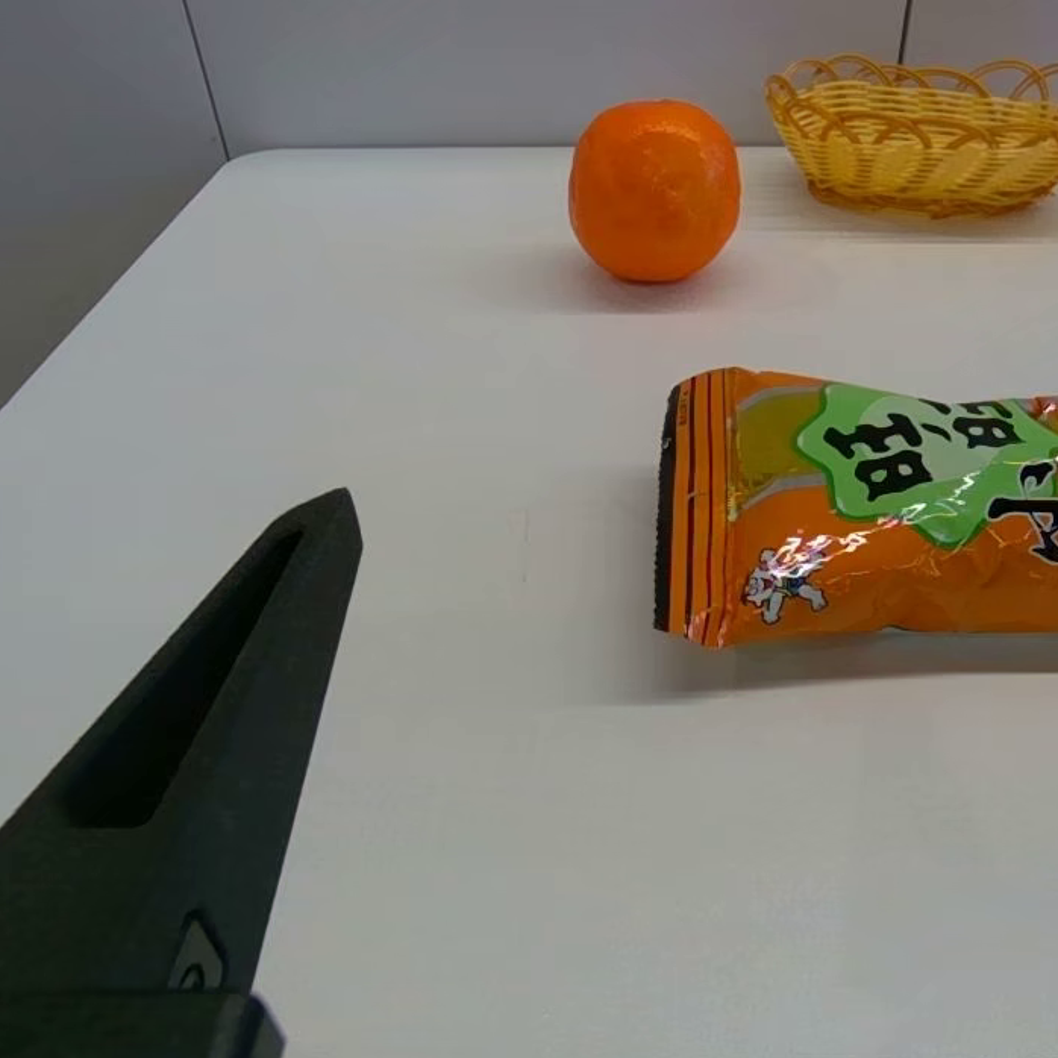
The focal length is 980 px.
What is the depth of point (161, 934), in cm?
6.9
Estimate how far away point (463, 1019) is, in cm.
19.9
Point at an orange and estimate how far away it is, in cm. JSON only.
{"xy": [655, 188], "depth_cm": 40.4}
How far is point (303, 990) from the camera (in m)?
0.203
